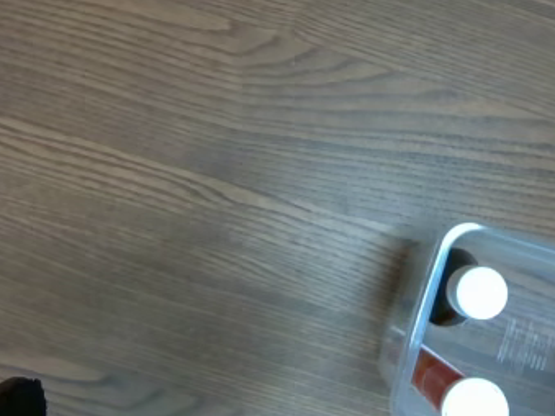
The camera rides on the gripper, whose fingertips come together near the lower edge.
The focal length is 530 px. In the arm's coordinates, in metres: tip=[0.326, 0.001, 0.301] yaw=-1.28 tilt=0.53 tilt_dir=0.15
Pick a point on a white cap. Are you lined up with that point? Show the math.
White cap: pixel (475, 406)
Going straight down, the gripper lands at: (261, 291)
Gap right in the image ≈ 0.106 m
Gap up in the image ≈ -0.047 m
Image right, in the arm's axes = (cos(yaw), sin(yaw)) = (cos(-1.28), sin(-1.28)) = (0.287, -0.958)
Image up, in the arm's axes = (-sin(yaw), cos(yaw)) = (0.958, 0.287)
Move = gap right × image right + gap up × image up = 0.106 × (0.287, -0.958) + (-0.047) × (0.958, 0.287) = (-0.015, -0.115) m
New position = tip + move = (0.326, 0.001) + (-0.015, -0.115) = (0.311, -0.114) m
Length of the move = √((-0.015)² + (-0.115)²) = 0.116 m
Lined up (within 0.02 m)? 0.116 ≥ 0.02, so no
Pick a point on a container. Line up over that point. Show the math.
Container: pixel (550, 348)
Going straight down, the gripper lands at: (261, 291)
Gap right in the image ≈ 0.227 m
Gap up in the image ≈ -0.043 m
Image right, in the arm's axes = (cos(yaw), sin(yaw)) = (cos(-1.28), sin(-1.28)) = (0.287, -0.958)
Image up, in the arm's axes = (-sin(yaw), cos(yaw)) = (0.958, 0.287)
Move = gap right × image right + gap up × image up = 0.227 × (0.287, -0.958) + (-0.043) × (0.958, 0.287) = (0.024, -0.230) m
New position = tip + move = (0.326, 0.001) + (0.024, -0.230) = (0.350, -0.229) m
Length of the move = √(0.024² + (-0.230)²) = 0.231 m
Lined up to begin with (within 0.02 m)? 0.231 ≥ 0.02, so no
